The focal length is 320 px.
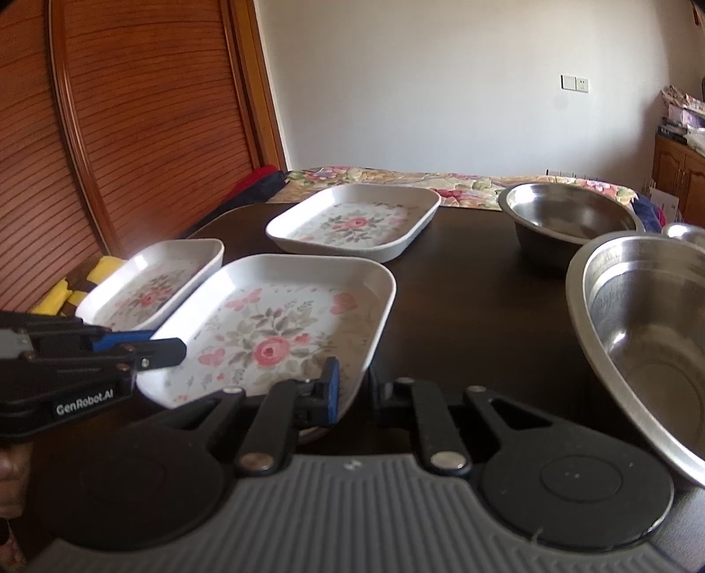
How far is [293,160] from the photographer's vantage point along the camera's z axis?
7.411 feet

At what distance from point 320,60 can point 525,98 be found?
4.296 ft

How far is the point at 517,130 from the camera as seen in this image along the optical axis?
5.279 feet

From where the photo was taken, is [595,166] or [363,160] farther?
[363,160]

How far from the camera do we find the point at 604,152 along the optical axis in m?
1.431

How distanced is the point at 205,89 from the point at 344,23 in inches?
49.99

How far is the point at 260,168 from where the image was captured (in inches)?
48.75

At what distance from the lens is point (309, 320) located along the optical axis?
19.7 cm

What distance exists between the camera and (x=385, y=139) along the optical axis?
1.948 m

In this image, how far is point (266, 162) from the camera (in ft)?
4.109

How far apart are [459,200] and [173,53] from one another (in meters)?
1.077

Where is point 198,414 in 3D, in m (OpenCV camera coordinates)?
(-0.041, 0.032, 0.073)

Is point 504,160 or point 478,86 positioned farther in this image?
point 504,160

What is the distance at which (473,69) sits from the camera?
149.6 centimetres

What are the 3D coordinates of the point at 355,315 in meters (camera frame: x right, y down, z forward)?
(0.000, 0.014, 0.194)

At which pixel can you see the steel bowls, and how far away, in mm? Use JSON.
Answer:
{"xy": [569, 221], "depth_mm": 292}

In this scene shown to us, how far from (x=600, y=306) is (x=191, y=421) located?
0.744ft

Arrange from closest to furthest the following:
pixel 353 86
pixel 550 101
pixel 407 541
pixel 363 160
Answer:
pixel 407 541, pixel 550 101, pixel 353 86, pixel 363 160
